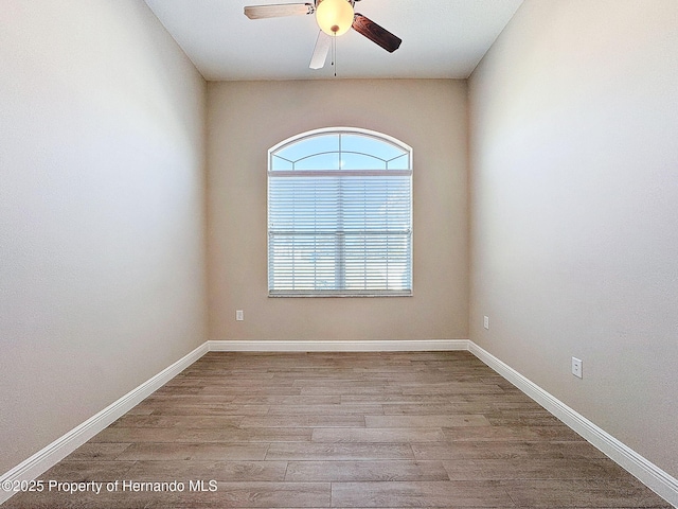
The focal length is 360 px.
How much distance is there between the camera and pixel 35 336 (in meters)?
1.70

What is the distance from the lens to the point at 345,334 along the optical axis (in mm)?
3914

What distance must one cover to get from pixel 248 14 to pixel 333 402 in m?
2.58

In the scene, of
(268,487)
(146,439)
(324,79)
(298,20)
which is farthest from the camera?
(324,79)

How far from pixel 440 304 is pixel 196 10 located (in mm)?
3489

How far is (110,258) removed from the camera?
2.25 m

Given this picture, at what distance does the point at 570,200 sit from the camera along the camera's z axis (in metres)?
2.17

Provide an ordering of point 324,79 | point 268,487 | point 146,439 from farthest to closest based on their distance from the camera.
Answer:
point 324,79 > point 146,439 > point 268,487

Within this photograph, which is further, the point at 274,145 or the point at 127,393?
the point at 274,145

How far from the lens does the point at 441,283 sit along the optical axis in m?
3.91

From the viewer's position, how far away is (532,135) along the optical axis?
2.60 meters

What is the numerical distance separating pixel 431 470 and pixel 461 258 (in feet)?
8.41

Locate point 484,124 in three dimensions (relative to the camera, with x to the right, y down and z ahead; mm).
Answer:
(1409, -1255, 3459)

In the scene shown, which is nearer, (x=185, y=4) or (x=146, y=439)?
(x=146, y=439)

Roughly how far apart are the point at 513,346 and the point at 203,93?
390 cm

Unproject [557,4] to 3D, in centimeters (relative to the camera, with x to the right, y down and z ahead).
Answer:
(140, -160, 229)

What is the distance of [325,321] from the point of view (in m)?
3.92

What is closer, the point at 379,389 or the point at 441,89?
the point at 379,389

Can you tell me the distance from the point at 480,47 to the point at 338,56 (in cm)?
131

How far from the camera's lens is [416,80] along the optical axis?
3.89 meters

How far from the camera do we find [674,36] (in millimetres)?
1502

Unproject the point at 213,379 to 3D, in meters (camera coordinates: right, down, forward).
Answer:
(-1.06, 1.05, 3.02)

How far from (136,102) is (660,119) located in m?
3.08
